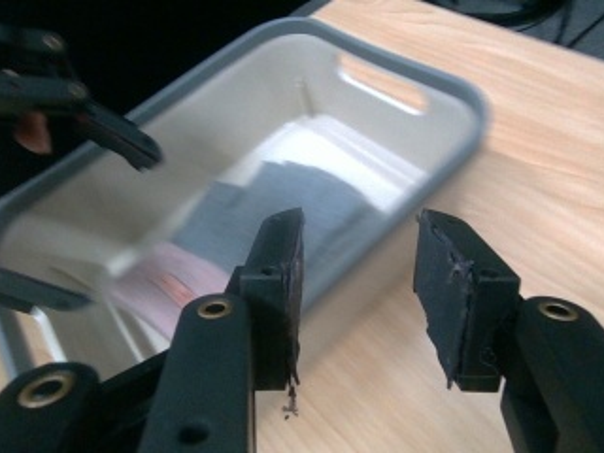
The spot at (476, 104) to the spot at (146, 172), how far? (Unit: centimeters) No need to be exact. 23
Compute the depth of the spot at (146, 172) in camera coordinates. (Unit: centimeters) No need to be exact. 31
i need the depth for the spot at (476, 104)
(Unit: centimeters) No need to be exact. 21
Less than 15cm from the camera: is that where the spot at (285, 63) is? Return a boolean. False
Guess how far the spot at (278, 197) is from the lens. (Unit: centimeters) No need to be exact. 29
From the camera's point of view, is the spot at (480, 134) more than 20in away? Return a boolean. False
